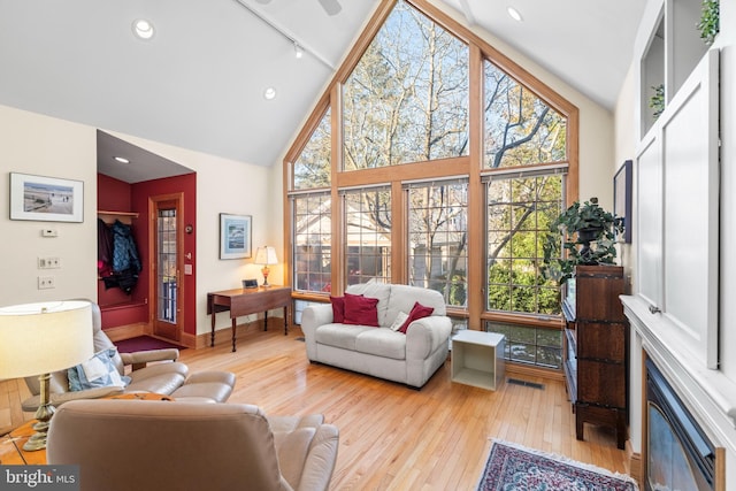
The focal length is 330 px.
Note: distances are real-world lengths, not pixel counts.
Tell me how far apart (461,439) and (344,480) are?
88 centimetres

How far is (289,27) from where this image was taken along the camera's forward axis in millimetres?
3820

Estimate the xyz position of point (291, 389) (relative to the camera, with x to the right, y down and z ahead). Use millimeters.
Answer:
(-714, 1342, 3121)

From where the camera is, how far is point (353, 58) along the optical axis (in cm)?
456

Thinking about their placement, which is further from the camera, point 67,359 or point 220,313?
point 220,313

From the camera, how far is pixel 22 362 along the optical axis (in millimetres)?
1242

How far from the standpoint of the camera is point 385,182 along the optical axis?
4.29m

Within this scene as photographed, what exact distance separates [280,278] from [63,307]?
3819 mm

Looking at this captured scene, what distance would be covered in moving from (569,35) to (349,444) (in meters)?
3.33

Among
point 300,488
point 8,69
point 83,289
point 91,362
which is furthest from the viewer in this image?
point 83,289

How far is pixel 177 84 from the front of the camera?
3.55 m

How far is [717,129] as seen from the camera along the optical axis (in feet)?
3.04

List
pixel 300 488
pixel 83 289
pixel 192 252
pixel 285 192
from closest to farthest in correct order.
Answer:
pixel 300 488, pixel 83 289, pixel 192 252, pixel 285 192

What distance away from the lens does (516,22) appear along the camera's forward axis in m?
2.88

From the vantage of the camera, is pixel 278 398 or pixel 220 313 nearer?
pixel 278 398

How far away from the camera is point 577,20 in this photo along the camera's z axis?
2.23 m

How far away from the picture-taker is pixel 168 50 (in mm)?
3238

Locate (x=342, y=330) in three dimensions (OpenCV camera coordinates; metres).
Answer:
(-0.27, 0.89, 3.50)

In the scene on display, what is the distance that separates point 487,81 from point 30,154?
458 cm

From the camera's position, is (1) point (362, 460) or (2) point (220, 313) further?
(2) point (220, 313)

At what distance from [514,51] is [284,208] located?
363 centimetres

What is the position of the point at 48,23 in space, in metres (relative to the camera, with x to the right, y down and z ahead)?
(-2.53, -1.76, 2.65)

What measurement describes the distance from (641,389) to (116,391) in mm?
2932
